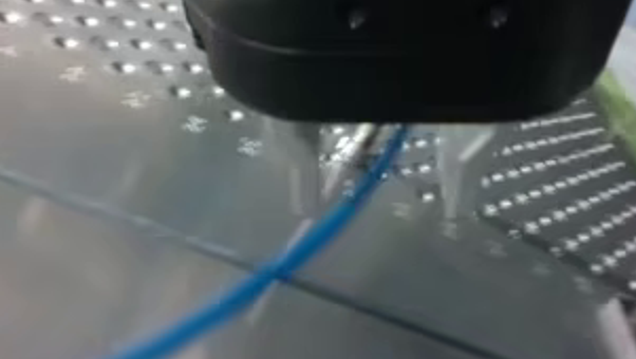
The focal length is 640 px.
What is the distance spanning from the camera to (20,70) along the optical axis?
0.197 m

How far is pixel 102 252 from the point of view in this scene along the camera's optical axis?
0.157 metres

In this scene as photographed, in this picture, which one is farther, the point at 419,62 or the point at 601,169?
the point at 601,169

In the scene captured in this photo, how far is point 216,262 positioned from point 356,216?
0.197 ft

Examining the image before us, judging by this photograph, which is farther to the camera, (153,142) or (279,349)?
(153,142)

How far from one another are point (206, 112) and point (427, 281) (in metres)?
0.095

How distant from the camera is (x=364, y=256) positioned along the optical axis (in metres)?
0.201

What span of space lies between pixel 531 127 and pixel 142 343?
0.888 ft

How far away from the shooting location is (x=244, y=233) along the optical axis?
0.185 m

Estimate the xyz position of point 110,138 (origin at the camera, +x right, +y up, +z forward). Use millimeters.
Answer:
(-61, 12, 191)

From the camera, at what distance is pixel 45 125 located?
183 millimetres

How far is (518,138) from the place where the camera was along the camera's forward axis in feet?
1.093

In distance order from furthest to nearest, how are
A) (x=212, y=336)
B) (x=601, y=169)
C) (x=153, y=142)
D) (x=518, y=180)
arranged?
(x=601, y=169) > (x=518, y=180) > (x=153, y=142) > (x=212, y=336)

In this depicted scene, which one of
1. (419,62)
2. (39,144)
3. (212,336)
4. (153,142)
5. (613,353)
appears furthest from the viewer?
(613,353)

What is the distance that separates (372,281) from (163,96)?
0.095m

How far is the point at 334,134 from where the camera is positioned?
0.251 metres

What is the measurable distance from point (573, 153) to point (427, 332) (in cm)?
20.7

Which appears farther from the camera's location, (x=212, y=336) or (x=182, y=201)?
(x=182, y=201)

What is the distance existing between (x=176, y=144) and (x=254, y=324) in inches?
2.69

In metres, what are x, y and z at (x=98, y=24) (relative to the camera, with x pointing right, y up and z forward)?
(-0.080, 0.057, 0.237)

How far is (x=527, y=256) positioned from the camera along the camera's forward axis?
0.802ft

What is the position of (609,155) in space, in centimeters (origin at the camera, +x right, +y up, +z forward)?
(17.3, 1.4, 37.6)

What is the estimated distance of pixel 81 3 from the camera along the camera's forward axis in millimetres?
244
